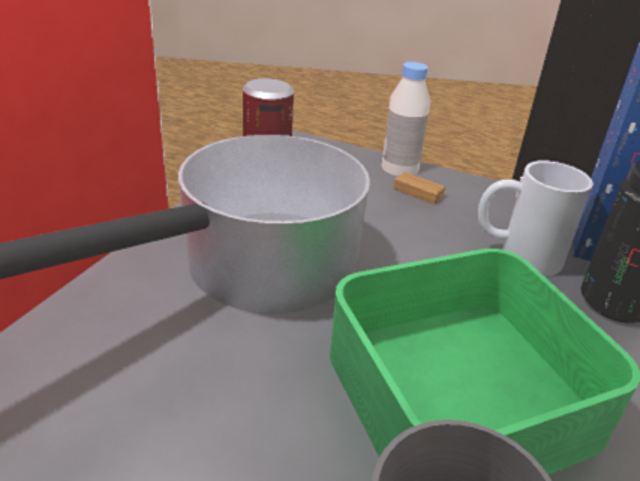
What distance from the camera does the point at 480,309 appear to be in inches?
20.39

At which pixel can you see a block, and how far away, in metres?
(418, 188), 0.683 metres

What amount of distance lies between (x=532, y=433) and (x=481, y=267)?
18.0 cm

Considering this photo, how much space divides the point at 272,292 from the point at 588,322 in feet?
0.832

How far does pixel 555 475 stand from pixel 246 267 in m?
0.278

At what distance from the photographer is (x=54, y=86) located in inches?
28.92

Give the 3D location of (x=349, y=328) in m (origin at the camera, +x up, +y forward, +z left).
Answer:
(-0.063, 0.405, -0.022)

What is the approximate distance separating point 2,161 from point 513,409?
628 millimetres

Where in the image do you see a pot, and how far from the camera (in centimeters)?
(222, 241), 47.0 centimeters

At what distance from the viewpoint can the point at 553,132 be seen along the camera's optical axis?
1675 mm

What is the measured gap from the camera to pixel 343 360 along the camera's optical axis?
0.427m

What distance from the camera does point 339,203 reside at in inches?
23.34

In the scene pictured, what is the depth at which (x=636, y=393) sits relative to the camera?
0.446 metres

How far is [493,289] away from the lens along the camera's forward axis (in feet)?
1.663

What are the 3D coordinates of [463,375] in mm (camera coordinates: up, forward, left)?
(-108, 449, -115)

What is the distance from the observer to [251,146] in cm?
58.5
